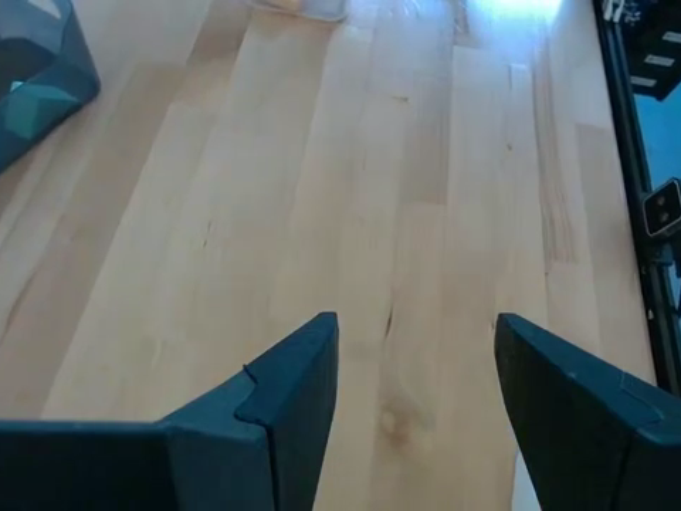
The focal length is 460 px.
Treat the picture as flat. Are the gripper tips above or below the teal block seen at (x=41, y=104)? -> below
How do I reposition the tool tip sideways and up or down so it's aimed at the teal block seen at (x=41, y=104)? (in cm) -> left: 30.3 cm, up: 4.7 cm
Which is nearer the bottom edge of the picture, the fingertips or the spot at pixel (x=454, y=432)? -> the spot at pixel (x=454, y=432)
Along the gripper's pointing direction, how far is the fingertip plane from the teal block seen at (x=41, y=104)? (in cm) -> approximately 32.7 cm
